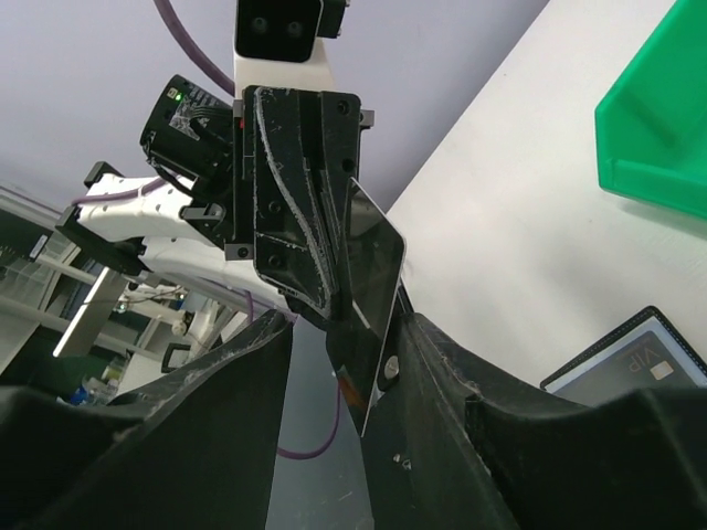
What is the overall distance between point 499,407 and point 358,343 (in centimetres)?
10.1

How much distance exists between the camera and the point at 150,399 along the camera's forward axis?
68 millimetres

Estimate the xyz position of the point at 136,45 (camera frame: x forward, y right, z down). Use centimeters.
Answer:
(61.0, -30.5, -30.7)

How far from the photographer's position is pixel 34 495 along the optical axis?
3.2 cm

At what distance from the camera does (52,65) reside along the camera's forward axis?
2.011ft

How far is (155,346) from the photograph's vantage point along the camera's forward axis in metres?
2.315

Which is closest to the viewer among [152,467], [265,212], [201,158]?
[152,467]

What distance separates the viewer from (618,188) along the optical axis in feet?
1.081

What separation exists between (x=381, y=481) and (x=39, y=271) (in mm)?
2287

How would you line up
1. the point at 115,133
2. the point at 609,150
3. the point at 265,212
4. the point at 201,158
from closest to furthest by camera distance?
the point at 265,212
the point at 201,158
the point at 609,150
the point at 115,133

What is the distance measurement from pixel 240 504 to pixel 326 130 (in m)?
0.179

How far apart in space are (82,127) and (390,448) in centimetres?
64.4

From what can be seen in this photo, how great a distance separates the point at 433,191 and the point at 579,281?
31.8 cm

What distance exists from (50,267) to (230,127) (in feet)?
6.814

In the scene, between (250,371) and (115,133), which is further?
(115,133)

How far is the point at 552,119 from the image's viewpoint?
1.595 feet

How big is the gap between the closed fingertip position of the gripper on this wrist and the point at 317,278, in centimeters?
4.5

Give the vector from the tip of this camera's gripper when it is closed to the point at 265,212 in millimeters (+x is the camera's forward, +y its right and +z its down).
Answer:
(80, -42, -45)

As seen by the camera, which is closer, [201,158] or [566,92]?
[201,158]

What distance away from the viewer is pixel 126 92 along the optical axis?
0.641 metres

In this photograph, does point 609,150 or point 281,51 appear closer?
point 281,51

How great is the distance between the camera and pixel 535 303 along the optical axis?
0.388m

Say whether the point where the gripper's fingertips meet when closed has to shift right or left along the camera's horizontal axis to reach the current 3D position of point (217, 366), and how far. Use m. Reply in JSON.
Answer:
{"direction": "left", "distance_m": 0.025}

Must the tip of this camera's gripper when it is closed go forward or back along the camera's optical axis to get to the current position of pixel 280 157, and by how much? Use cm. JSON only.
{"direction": "forward", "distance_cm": 6.1}

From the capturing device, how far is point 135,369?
2223mm

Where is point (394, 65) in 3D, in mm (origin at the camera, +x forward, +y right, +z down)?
(692, 71, -314)

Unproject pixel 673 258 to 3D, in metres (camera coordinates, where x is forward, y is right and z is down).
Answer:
(0.303, 0.228, -0.002)
